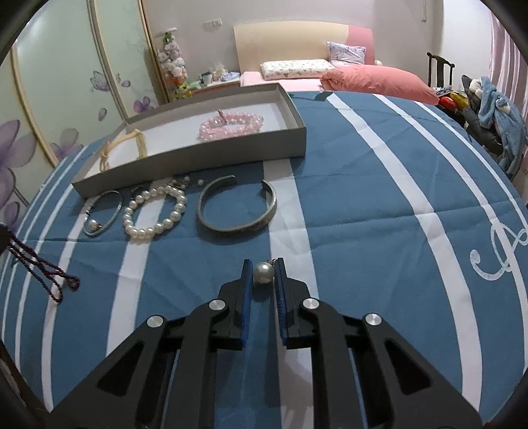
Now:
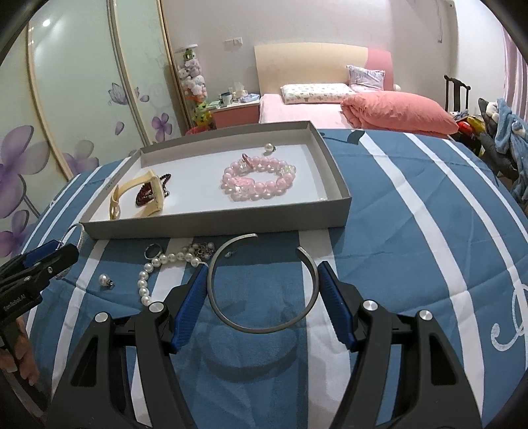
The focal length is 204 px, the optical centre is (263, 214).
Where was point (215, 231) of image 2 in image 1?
[190, 165]
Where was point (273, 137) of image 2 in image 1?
[245, 98]
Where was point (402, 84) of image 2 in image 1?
[384, 61]
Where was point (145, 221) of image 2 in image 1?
[129, 165]
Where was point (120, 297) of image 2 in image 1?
[107, 235]
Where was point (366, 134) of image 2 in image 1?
[334, 94]
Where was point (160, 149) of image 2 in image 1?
[143, 119]
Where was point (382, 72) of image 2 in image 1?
[363, 48]
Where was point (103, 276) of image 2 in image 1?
[92, 221]
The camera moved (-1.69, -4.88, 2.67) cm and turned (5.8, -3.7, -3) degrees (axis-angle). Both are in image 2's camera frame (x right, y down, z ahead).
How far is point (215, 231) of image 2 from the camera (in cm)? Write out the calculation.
Same point in image 1: (190, 165)
Lens distortion: too large to triangulate
Depth ≈ 18.4 cm
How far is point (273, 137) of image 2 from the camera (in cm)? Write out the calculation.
Same point in image 1: (245, 98)
Lens distortion: too large to triangulate
Depth ≈ 31.8 cm
